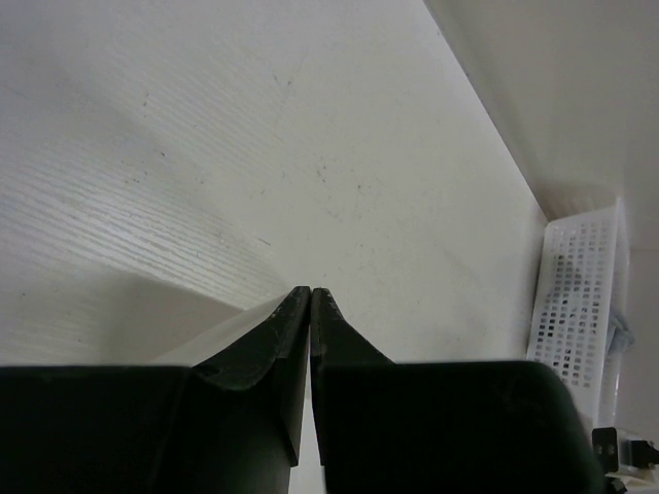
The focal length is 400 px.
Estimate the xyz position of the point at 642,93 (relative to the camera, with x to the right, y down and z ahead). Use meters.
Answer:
(0.335, -0.167, 0.416)

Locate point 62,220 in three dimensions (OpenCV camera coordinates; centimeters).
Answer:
(-10.7, -1.3, 16.4)

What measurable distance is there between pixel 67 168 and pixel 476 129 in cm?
42.0

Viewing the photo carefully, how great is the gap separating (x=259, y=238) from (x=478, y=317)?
1.129ft

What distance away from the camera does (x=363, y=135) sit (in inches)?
12.06

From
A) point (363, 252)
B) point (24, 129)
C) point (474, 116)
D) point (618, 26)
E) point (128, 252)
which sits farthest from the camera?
point (474, 116)

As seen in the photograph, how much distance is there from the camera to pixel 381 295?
1.087 ft

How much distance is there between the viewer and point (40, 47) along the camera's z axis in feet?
0.512

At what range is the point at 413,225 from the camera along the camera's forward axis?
1.196 ft

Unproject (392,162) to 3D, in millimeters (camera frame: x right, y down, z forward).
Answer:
(59, -76, 336)

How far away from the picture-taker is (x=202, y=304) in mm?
212

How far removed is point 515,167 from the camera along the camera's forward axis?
0.561 m

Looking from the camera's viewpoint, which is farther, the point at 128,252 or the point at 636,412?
the point at 636,412

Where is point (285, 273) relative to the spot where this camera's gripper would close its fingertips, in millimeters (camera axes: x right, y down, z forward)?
(-18, -4, 105)

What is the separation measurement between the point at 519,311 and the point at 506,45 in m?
0.370

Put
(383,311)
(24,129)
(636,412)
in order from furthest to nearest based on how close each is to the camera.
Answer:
(636,412) > (383,311) > (24,129)

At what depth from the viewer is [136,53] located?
0.597 feet

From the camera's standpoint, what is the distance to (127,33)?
179 millimetres

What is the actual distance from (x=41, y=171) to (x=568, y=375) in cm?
63.8

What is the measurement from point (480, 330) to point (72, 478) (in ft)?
1.678

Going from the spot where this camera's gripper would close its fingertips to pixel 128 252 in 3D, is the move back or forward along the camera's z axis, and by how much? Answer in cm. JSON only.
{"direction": "forward", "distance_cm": 3.4}

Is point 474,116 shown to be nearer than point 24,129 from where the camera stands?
No

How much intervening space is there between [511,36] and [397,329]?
313 millimetres

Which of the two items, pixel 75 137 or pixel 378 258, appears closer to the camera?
pixel 75 137

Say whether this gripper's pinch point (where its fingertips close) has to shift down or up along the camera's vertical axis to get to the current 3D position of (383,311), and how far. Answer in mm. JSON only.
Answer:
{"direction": "down", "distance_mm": 32}

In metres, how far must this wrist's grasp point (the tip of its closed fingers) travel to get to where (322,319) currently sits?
0.042

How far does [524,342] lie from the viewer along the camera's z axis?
2.025ft
